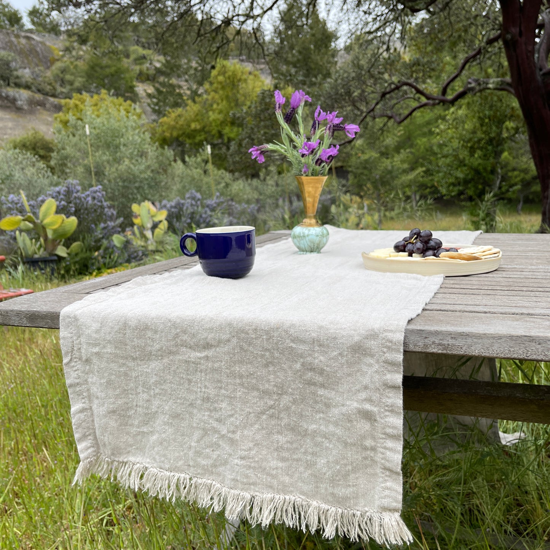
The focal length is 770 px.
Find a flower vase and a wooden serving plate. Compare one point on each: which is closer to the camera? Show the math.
Flower vase: at (310, 223), depth ≈ 140.8 cm
Wooden serving plate: at (432, 265), depth ≈ 114.6 cm
Compare the depths: 114.6 < 140.8
Closer: wooden serving plate
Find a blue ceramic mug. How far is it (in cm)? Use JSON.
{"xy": [223, 250], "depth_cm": 113.8}
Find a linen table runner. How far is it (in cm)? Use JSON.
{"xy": [255, 384], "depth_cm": 93.4}
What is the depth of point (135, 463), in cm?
101.3
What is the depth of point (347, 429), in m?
0.90
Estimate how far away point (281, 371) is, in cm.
91.9
